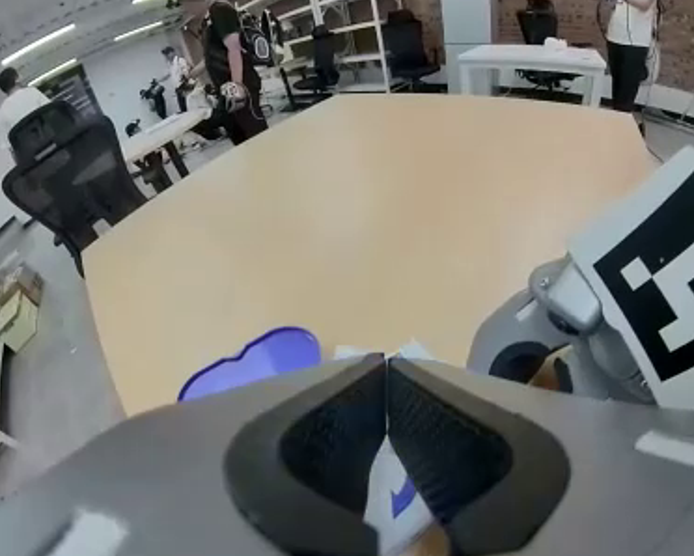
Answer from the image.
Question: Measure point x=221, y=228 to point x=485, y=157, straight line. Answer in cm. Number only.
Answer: 49.8

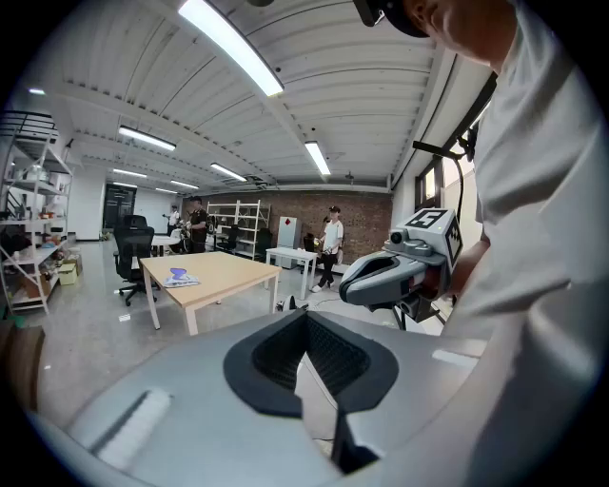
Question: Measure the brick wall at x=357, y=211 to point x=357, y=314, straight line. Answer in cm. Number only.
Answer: 297.9

